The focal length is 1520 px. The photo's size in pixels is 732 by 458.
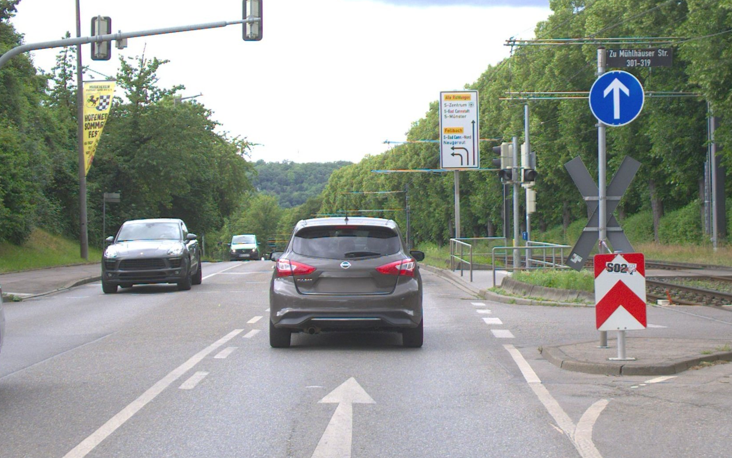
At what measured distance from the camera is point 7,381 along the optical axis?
517 inches

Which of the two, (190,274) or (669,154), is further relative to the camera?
(669,154)

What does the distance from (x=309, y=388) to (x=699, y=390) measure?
11.2 feet

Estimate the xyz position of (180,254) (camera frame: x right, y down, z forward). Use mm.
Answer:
(-4148, 567, 33867)

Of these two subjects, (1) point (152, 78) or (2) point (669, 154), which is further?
(1) point (152, 78)

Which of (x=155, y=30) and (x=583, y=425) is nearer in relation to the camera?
(x=583, y=425)

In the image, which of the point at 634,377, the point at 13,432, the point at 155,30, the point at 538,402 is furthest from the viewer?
the point at 155,30

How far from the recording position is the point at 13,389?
1321 cm

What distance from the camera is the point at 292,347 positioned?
16898 mm

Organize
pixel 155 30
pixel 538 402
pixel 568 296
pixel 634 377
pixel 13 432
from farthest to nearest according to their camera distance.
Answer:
pixel 155 30
pixel 568 296
pixel 634 377
pixel 538 402
pixel 13 432

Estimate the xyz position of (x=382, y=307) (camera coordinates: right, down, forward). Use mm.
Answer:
(179, 842, 16395)

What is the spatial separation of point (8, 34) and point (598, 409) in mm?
45833

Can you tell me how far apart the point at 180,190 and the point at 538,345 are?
58066 millimetres

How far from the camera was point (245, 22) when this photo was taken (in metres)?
33.1

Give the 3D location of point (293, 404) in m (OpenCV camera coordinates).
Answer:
(-0.59, 1.42, 12.38)

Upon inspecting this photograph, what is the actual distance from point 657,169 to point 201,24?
36.7m

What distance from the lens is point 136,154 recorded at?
69.5 metres

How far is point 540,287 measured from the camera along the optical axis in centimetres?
2970

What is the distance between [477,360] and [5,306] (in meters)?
5.25

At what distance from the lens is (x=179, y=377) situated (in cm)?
1413

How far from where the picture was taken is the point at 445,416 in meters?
11.5

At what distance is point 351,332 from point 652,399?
196 inches

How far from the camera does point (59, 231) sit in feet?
192
